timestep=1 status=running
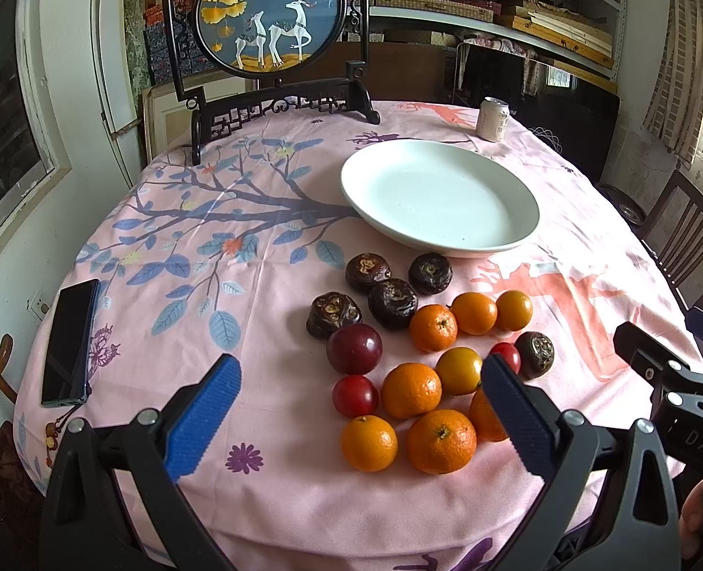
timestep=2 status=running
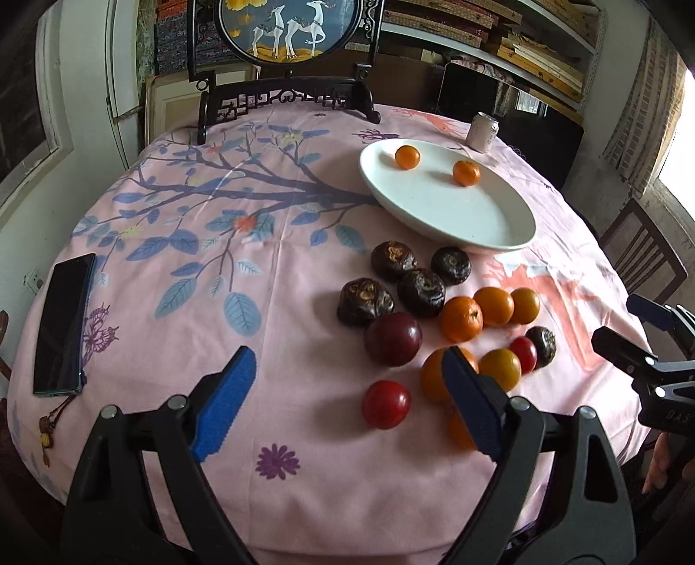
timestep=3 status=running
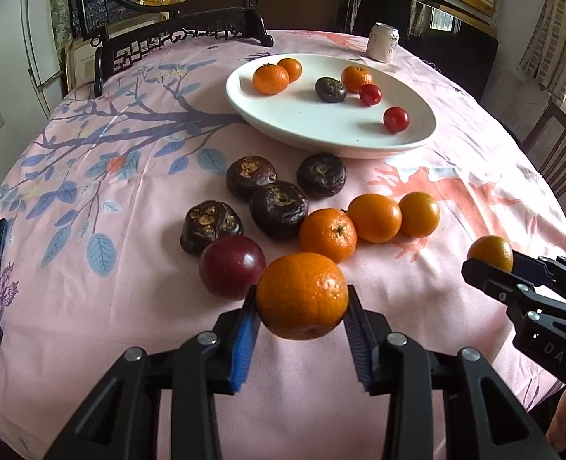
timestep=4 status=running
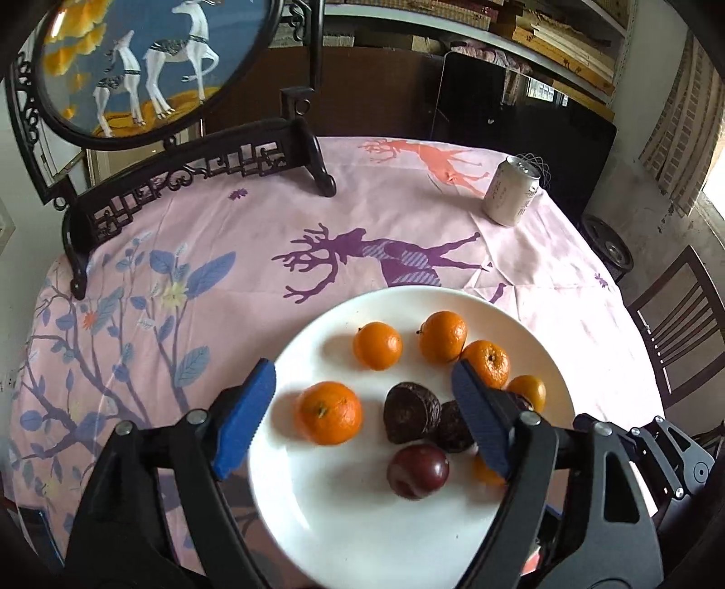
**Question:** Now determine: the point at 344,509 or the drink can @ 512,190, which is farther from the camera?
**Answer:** the drink can @ 512,190

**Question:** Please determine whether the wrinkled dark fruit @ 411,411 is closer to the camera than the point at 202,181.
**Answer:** yes

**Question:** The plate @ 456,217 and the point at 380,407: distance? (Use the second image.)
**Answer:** about 0.250 m

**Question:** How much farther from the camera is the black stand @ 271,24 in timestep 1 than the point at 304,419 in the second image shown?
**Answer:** 0.223 m

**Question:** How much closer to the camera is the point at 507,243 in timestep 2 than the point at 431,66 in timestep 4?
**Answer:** 0.441 m

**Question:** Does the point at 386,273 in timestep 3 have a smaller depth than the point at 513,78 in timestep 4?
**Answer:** yes

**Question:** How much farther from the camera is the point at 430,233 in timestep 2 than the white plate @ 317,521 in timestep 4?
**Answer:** 0.114 m

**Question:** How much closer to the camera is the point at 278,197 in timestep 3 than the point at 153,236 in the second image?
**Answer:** 0.054 m

